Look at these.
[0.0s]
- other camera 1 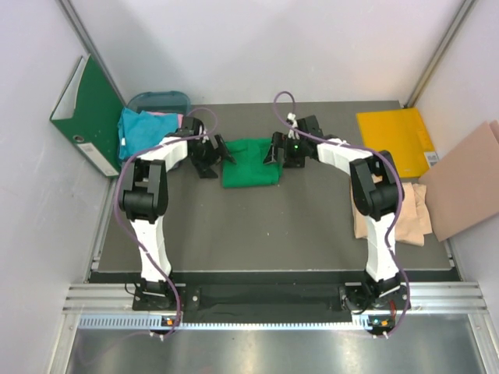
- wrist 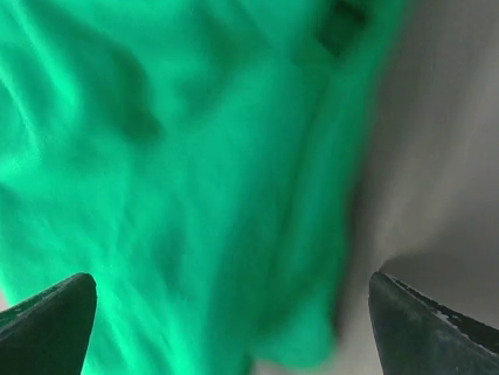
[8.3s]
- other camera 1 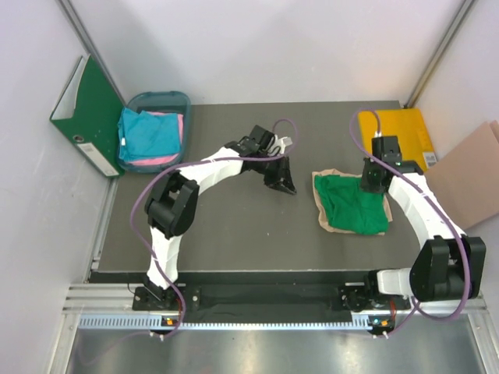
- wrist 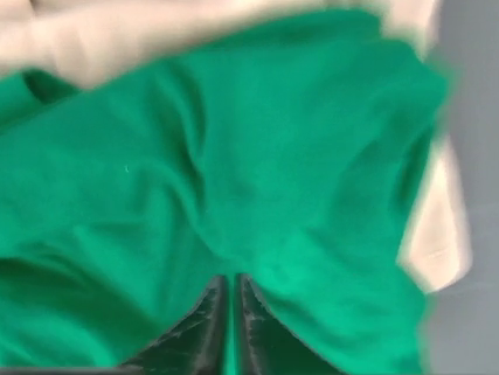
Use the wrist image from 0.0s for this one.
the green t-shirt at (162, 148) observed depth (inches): 5.4
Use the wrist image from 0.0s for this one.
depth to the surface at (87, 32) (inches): 5.0
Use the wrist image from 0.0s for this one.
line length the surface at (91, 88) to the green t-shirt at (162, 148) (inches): 1.0
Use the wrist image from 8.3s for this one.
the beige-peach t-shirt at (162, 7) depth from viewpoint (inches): 7.8
